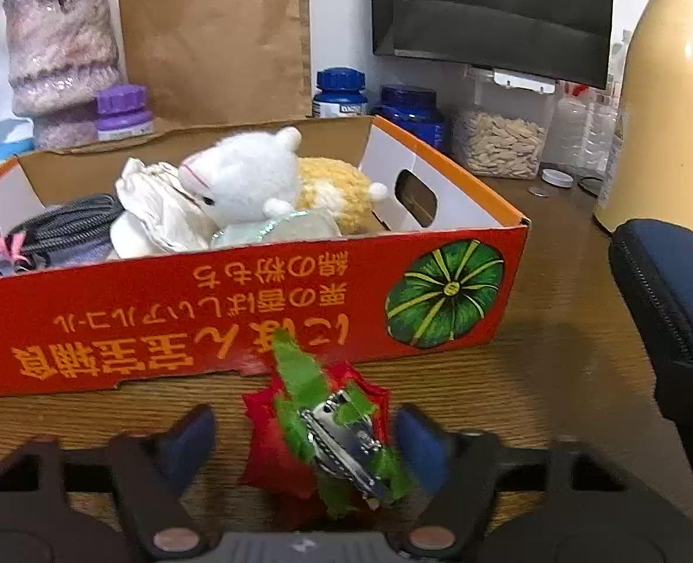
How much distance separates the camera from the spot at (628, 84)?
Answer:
31.2 centimetres
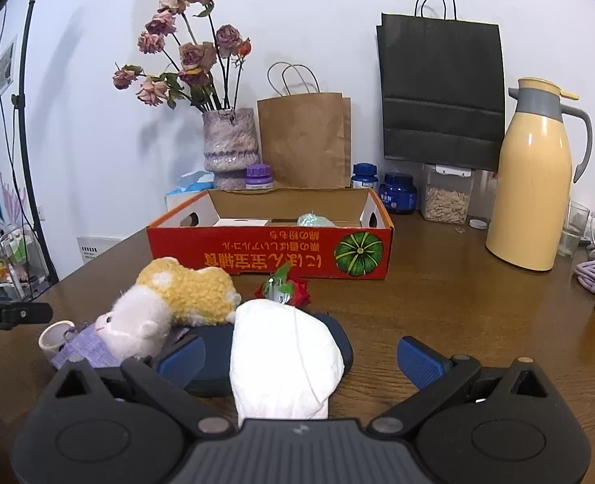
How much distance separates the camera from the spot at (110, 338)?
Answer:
19.1 centimetres
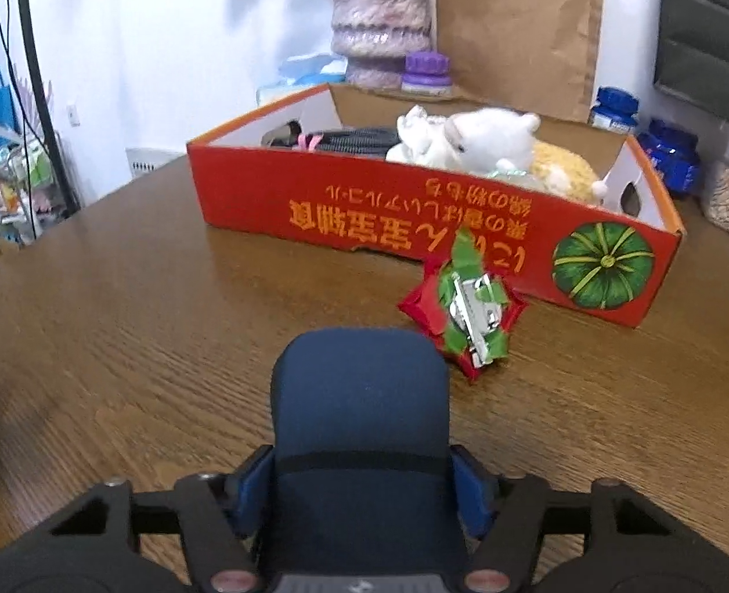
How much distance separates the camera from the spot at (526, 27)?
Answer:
41.2 centimetres
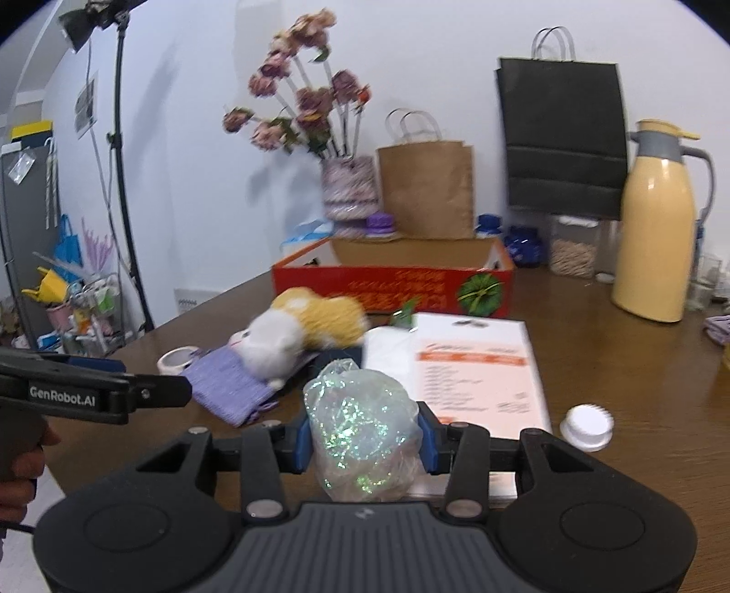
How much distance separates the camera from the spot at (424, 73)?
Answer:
61.6 centimetres
